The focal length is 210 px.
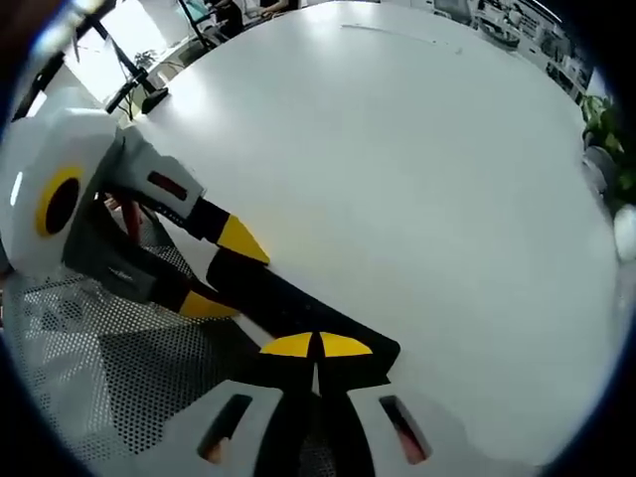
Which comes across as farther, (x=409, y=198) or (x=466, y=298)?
(x=409, y=198)

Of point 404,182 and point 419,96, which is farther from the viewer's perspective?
point 419,96

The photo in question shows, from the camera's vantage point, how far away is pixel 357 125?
19.1 centimetres

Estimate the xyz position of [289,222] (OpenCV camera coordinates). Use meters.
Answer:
(-0.022, -0.013, 0.167)

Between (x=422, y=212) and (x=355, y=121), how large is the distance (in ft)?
0.388

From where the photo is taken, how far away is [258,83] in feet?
0.849

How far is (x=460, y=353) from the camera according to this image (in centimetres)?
11.1

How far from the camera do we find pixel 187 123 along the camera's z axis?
10.45 inches

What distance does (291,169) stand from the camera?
186mm

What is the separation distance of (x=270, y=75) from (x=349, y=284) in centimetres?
34.0

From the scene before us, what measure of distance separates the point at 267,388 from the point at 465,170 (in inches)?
8.65

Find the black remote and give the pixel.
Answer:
(283, 303)

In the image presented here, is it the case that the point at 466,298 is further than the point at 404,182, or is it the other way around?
the point at 404,182

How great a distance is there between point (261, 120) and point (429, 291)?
250mm

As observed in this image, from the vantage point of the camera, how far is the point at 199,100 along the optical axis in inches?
11.36

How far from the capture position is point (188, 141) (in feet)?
0.801

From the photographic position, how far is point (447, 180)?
15.6cm

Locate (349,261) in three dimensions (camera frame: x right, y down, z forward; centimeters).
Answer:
(2.3, 1.6, 14.9)
